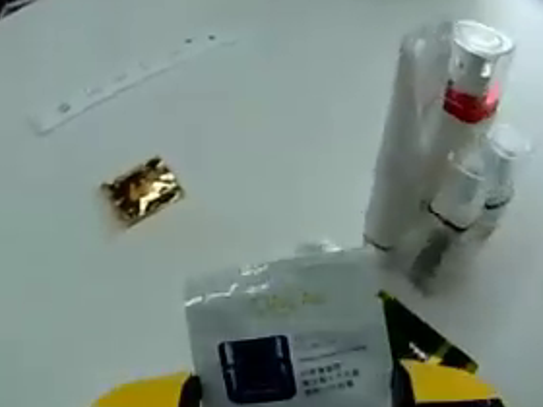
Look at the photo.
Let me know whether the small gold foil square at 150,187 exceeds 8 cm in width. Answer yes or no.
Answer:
No
